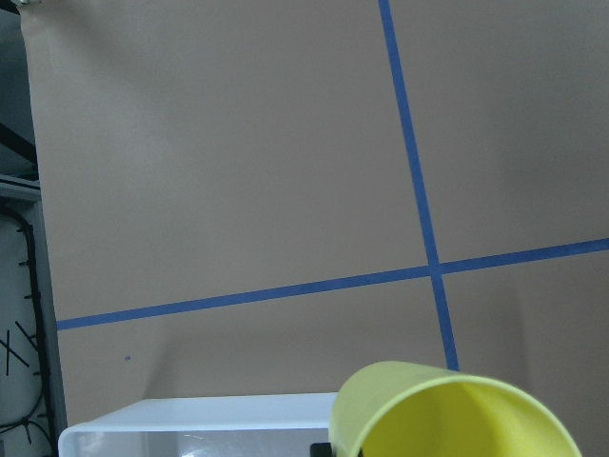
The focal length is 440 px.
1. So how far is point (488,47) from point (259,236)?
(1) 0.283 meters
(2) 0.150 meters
(1)
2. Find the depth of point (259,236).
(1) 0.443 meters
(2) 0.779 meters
(1)
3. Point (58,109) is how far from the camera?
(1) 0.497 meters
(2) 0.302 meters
(1)
